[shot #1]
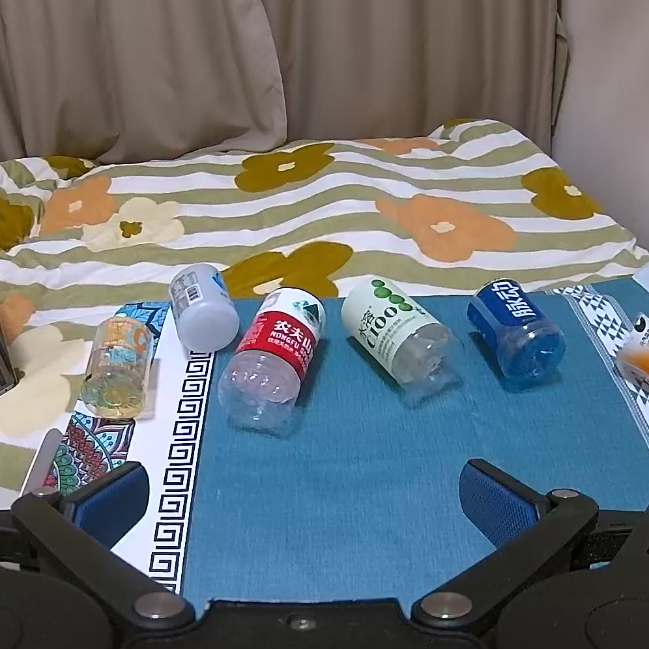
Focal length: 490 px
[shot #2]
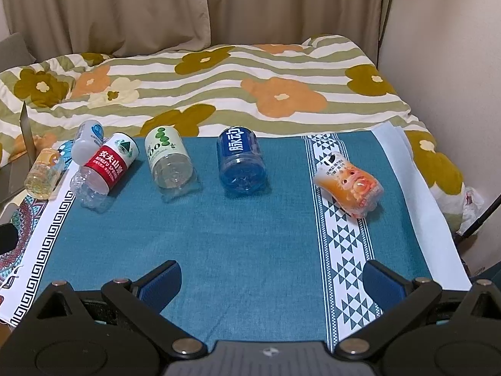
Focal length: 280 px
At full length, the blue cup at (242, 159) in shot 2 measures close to 8.3cm.
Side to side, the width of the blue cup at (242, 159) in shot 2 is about 4.8cm.
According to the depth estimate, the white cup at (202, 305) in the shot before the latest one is 41.3cm from the camera.
